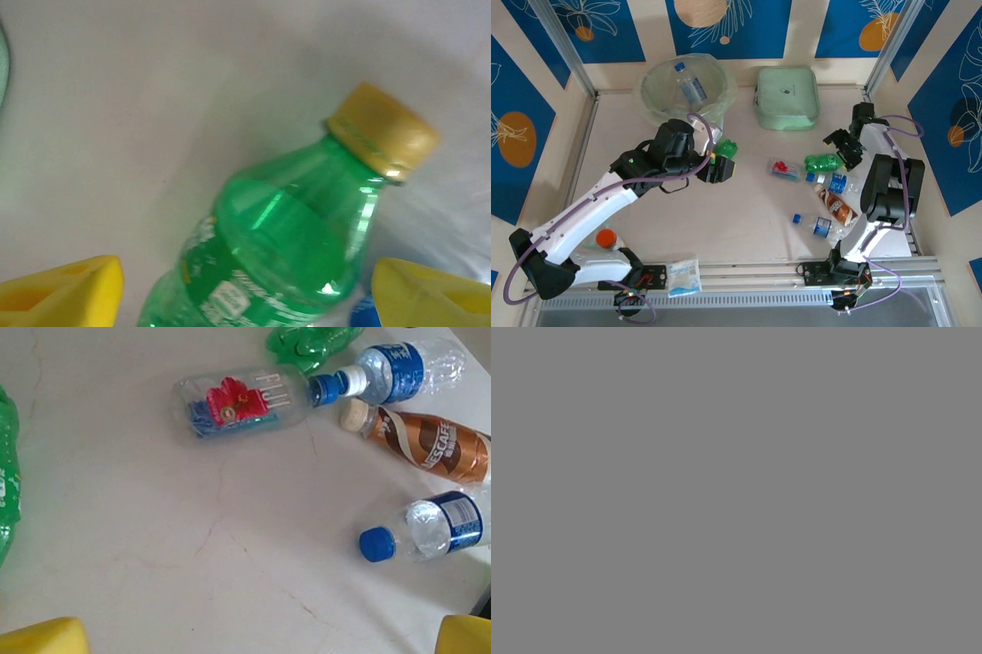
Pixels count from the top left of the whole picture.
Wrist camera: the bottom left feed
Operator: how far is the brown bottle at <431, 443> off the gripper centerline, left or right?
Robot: 17.4 cm to the right, more or less.
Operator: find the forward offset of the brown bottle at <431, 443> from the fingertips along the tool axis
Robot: Estimated 35.0 cm.
